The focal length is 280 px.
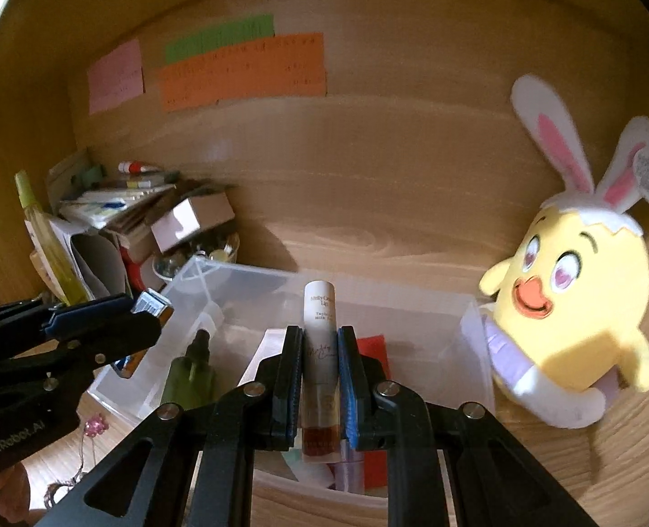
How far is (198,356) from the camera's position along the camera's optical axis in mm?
210

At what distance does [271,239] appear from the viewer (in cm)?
33.3

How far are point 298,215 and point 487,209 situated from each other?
0.200m

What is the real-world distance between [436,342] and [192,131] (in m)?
0.347

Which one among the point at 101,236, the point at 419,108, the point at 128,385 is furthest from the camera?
the point at 101,236

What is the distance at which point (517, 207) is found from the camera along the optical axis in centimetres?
22.6

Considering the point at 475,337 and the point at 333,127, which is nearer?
the point at 475,337

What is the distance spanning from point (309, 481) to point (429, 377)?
5.42 inches

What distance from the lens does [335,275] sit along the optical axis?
0.337 m

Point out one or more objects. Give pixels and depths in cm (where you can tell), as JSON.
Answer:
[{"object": "white lip-product tube", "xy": [320, 324], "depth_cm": 11.8}, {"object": "yellow bunny-eared plush chick", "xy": [575, 315]}, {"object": "green bottle", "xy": [188, 374], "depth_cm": 19.2}]

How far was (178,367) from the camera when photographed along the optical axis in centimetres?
19.2

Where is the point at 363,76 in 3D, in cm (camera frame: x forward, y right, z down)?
(20.3, 3.5, -16.4)

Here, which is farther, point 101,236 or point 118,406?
point 101,236

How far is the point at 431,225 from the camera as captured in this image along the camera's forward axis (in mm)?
269

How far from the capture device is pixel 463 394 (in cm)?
18.1

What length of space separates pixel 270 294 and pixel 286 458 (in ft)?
0.463

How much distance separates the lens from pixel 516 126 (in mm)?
185

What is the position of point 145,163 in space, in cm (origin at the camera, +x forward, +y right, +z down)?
(31.1, -24.7, -13.9)
